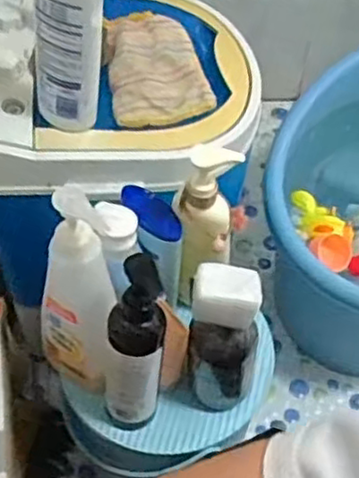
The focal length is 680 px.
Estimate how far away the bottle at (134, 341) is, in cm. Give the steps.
Edges: (140, 252), (133, 428)
True size: about 17.2 cm
Apparent size = sqrt((140 - 133)^2 + (428 - 252)^2) = 176 px
Depth = focal length * true size / apparent size = 680 * 17.2 / 176 = 66.5 cm
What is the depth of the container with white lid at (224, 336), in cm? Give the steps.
Edges: (227, 263), (219, 410)
True size: about 15.2 cm
Apparent size = sqrt((227 - 219)^2 + (410 - 263)^2) = 147 px
Depth = focal length * true size / apparent size = 680 * 15.2 / 147 = 70.3 cm
